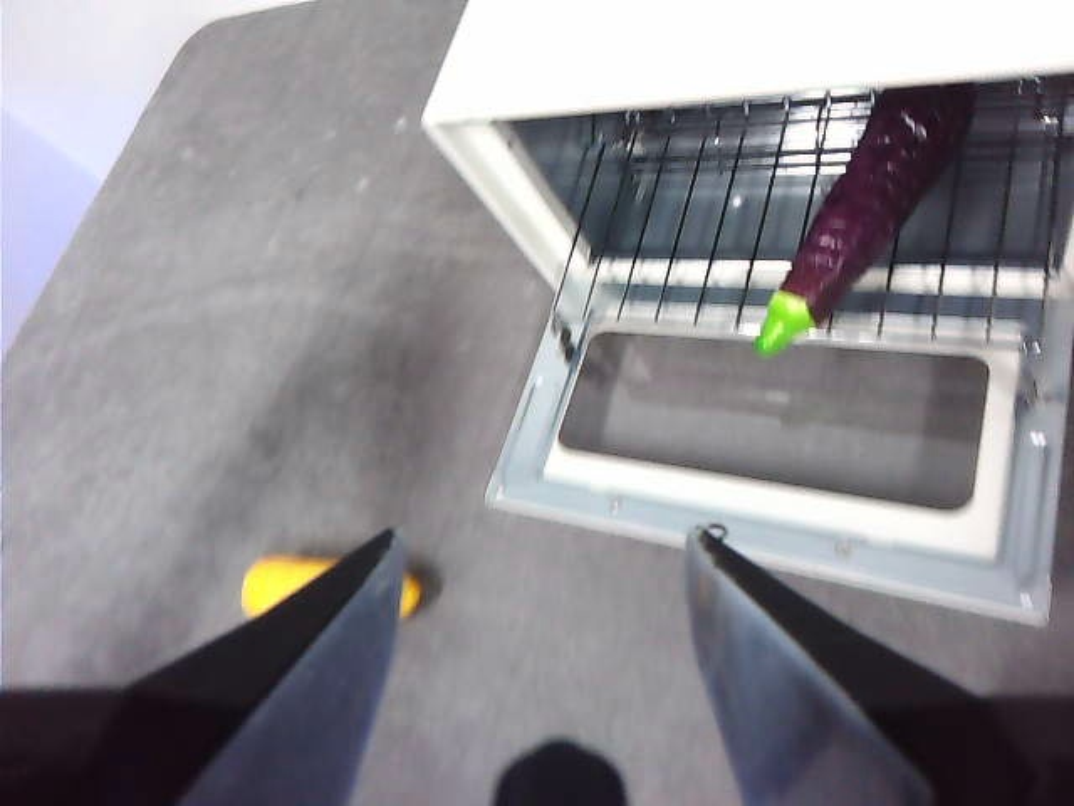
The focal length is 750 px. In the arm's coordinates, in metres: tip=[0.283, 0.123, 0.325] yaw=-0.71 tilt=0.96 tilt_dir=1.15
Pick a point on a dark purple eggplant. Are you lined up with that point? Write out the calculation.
Dark purple eggplant: at (873, 195)
Spot straight below the gripper: (770, 743)
Gap right in the picture ≈ 0.092 m
Gap up in the picture ≈ 0.212 m
Picture right, in the arm's axes = (cos(yaw), sin(yaw)) = (cos(-0.71), sin(-0.71)) = (0.758, -0.652)
Picture up, in the arm's axes = (-sin(yaw), cos(yaw)) = (0.652, 0.758)
Move = gap right × picture right + gap up × picture up = 0.092 × (0.758, -0.652) + 0.212 × (0.652, 0.758) = (0.208, 0.101) m
Goal = tip + move = (0.283, 0.123) + (0.208, 0.101) = (0.491, 0.224) m
Distance to move = √(0.208² + 0.101²) = 0.231 m
Lined up (within 0.02 m)? 0.231 ≥ 0.02, so no
